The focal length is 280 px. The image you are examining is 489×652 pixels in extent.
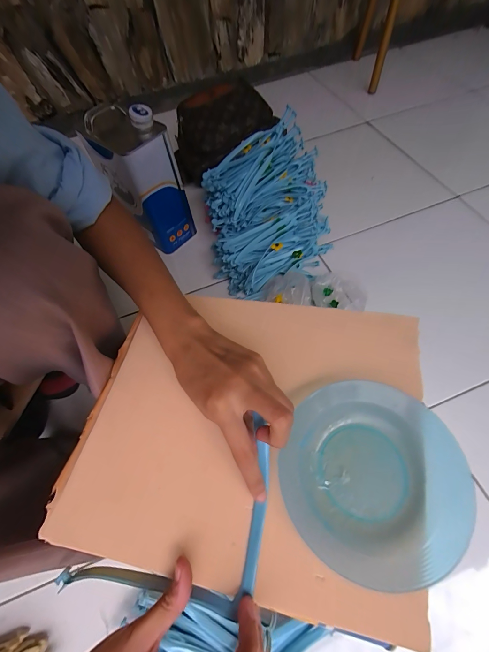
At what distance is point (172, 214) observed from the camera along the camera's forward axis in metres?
0.599

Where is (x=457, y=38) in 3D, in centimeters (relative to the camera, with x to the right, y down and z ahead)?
(77.4, -104.5, 101.3)

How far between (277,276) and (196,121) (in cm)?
43.3

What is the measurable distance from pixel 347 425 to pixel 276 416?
8.5cm

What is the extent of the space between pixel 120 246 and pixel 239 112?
0.577 m

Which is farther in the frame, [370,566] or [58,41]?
[58,41]

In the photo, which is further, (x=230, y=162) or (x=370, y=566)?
(x=230, y=162)

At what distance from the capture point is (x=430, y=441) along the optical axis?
0.211 m

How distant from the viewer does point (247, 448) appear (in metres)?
0.198

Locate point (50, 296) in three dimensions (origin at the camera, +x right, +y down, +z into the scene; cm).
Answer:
(-12.5, -1.9, 17.9)

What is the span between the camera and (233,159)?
1.905ft

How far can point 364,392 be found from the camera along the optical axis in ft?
0.763

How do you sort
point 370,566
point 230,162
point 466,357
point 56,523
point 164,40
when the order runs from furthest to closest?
point 164,40, point 466,357, point 230,162, point 56,523, point 370,566

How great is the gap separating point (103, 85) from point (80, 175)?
0.868 meters

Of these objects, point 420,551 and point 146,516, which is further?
point 146,516

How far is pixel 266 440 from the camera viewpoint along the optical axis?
0.679 ft

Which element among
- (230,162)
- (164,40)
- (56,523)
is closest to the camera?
(56,523)

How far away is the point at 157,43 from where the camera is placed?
81.2 centimetres

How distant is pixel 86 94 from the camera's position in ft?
2.737

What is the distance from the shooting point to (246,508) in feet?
0.713

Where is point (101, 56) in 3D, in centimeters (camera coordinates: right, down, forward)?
(-40.8, -76.6, 79.4)

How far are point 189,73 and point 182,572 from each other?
47.46 inches

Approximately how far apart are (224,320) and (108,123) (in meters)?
0.511
